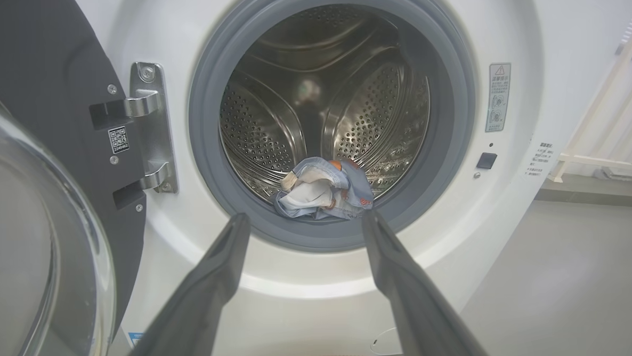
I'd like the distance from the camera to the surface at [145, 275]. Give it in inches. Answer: Looks like 11.9 inches.
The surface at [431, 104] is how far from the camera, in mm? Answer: Close to 328 millimetres.
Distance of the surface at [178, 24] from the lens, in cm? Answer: 20.2 centimetres.
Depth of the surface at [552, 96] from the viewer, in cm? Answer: Roughly 27.3 centimetres.
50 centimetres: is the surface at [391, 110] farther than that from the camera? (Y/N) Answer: Y.
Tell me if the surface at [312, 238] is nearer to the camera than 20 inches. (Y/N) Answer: Y.
